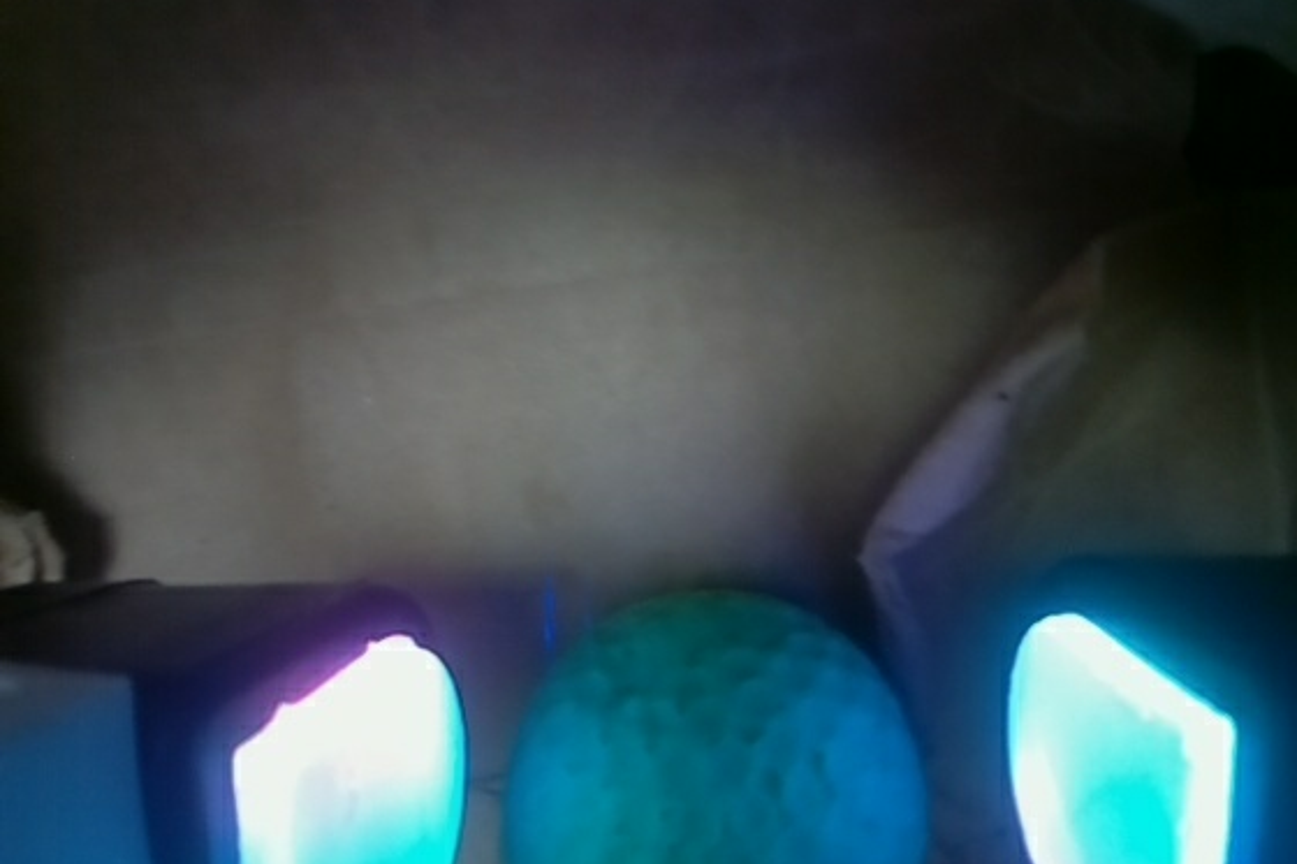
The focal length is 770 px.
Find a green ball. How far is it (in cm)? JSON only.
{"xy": [719, 753], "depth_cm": 5.9}
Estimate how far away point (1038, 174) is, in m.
0.086
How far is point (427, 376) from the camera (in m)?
0.089
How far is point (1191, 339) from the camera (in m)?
0.083
